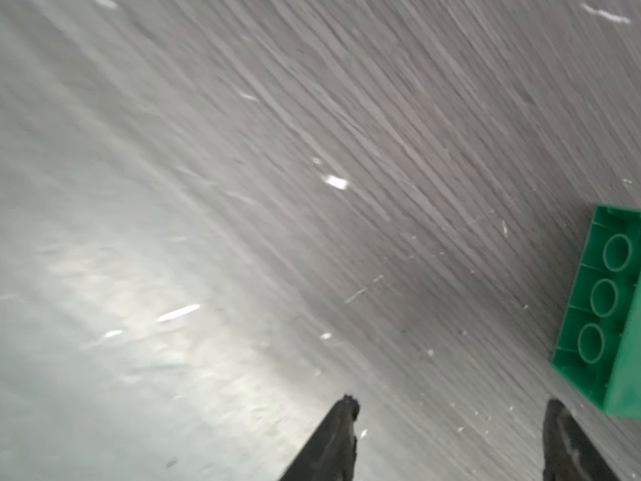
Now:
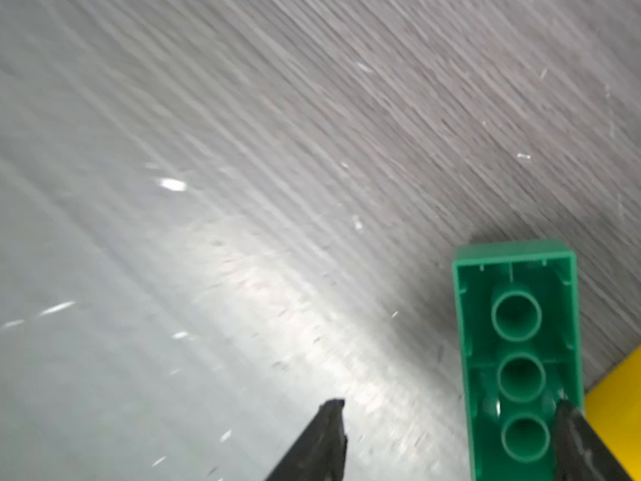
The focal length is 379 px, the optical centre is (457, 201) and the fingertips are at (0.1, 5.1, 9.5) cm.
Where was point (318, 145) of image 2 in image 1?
[479, 157]
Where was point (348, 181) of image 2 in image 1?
[501, 191]
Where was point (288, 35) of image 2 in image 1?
[464, 54]
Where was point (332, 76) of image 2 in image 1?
[497, 97]
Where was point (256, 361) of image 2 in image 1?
[402, 357]
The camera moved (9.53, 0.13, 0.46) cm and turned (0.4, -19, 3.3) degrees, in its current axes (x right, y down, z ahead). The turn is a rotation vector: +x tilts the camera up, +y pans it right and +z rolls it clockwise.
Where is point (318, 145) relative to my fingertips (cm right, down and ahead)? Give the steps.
Match in image 1: (479, 157)
Lens distortion: small
Without the rotation = (479, 157) rotated by (-0.4, 19, -3.3) degrees = (610, 151)
Shift in x = 610 - 318 = 292 px
Pixels from centre = 610 - 457 = 153 px
Depth = (focal length · move right - pixels from centre · move ahead) / shift = (379 · 9.53 - 153 · 0.46) / 292 = (3611.87 - 70.38) / 292 = 3541.49 / 292 = 12.1 cm
Right of the camera = (x - centre x) · depth / focal length = (318 - 457) · 12.1 / 379 = -4.4 cm
Down from the camera = (y - centre y) · depth / focal length = (145 - 201) · 12.1 / 379 = -1.8 cm
From the fingertips = (right, down, depth) - fingertips = (-4.4, -1.8, 12.1) - (0.1, 5.1, 9.5) = (-4.5, -6.9, 2.6) cm
Between the fingers? no
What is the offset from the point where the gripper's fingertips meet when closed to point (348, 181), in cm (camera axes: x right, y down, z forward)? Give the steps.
Match in image 1: (501, 191)
Lens distortion: small
Without the rotation = (501, 191) rotated by (-0.4, 19, -3.3) degrees = (638, 186)
Shift in x = 638 - 348 = 290 px
Pixels from centre = 638 - 457 = 181 px
Depth = (focal length · move right - pixels from centre · move ahead) / shift = (379 · 9.53 - 181 · 0.46) / 290 = (3611.87 - 83.26) / 290 = 3528.61 / 290 = 12.2 cm
Right of the camera = (x - centre x) · depth / focal length = (348 - 457) · 12.2 / 379 = -3.5 cm
Down from the camera = (y - centre y) · depth / focal length = (181 - 201) · 12.2 / 379 = -0.6 cm
From the fingertips = (right, down, depth) - fingertips = (-3.5, -0.6, 12.2) - (0.1, 5.1, 9.5) = (-3.6, -5.7, 2.7) cm
Between the fingers? no
